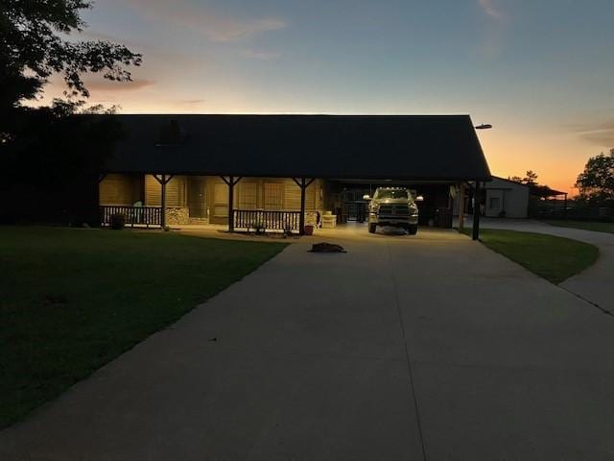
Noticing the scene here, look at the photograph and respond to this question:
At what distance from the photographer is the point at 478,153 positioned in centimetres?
2197

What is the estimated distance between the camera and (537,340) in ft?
18.8

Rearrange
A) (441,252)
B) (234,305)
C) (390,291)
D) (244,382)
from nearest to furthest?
(244,382), (234,305), (390,291), (441,252)

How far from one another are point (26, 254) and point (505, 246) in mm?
15419

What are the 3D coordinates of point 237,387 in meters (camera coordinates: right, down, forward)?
(-0.60, 1.34, 4.09)

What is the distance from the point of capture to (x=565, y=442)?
10.7 feet

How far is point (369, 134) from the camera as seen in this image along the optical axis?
24.2m

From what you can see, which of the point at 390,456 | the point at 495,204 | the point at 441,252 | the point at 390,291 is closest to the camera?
the point at 390,456

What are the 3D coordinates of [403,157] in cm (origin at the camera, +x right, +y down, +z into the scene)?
(447, -336, 2214)

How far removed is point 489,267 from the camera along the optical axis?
11875 mm

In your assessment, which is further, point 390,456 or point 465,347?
point 465,347

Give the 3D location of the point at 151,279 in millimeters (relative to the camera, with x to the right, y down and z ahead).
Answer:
(-2975, 925, 9117)

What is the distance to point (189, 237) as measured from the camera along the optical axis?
18.1 m

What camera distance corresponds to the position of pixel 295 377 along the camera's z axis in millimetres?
4359

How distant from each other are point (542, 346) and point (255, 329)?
3.38 metres

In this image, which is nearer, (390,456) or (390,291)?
(390,456)

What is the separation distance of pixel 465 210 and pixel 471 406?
39.6m

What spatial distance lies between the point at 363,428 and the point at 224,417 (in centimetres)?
102

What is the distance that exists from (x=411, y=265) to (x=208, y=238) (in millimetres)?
8850

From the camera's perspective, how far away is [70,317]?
6133 millimetres

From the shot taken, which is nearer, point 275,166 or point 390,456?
point 390,456

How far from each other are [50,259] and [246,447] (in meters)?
9.96

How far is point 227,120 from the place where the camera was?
26.3 m
